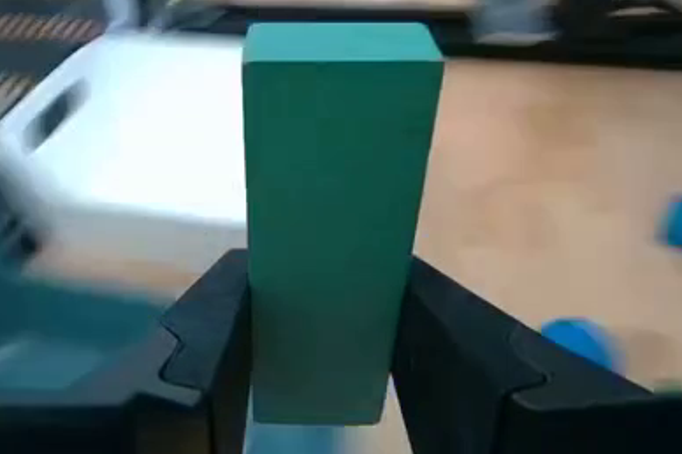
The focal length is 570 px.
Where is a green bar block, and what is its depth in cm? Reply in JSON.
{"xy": [340, 199], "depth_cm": 8.0}
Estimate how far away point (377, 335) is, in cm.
9.4
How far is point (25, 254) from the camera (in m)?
0.337
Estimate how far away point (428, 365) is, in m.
0.081
